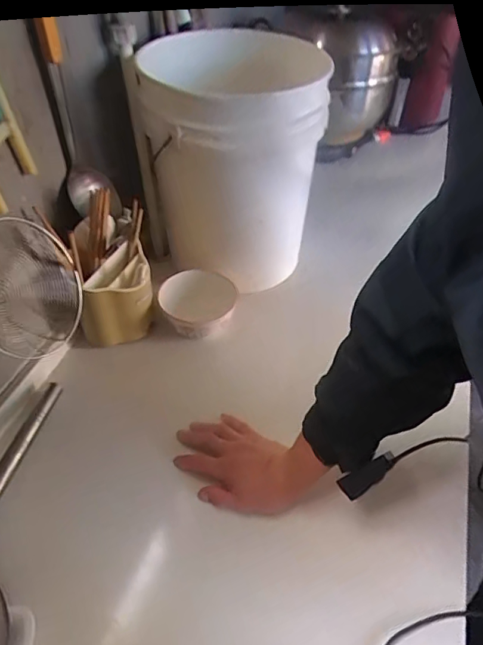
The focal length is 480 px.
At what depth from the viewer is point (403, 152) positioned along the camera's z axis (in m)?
1.35

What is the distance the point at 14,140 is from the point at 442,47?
4.169ft

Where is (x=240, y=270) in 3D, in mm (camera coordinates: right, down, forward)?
(-3, -89, 819)

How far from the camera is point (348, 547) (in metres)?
0.59

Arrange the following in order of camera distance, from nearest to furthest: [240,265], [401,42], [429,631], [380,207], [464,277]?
[464,277] < [429,631] < [240,265] < [401,42] < [380,207]

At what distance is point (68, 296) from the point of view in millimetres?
615

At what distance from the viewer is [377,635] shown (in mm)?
533

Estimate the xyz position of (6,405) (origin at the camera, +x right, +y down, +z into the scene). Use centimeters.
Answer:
(-31.3, 11.1, 63.4)

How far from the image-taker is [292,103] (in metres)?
0.64

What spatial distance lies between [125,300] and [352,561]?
0.46 m

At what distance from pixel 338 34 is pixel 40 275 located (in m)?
0.89

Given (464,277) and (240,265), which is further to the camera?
(240,265)

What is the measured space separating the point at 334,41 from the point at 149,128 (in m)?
0.63

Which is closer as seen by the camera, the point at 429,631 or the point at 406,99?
the point at 429,631

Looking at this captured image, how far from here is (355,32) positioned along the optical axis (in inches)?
42.89

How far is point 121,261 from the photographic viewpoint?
0.70 meters

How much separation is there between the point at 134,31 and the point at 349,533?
74.0 centimetres

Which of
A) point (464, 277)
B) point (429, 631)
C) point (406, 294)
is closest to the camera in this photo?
point (464, 277)

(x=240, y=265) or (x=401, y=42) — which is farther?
(x=401, y=42)

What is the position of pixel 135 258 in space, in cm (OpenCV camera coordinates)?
(-15.6, -9.4, 69.4)

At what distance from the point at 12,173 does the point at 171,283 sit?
0.858ft

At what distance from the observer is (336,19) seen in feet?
3.44

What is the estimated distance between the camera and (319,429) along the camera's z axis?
534 mm
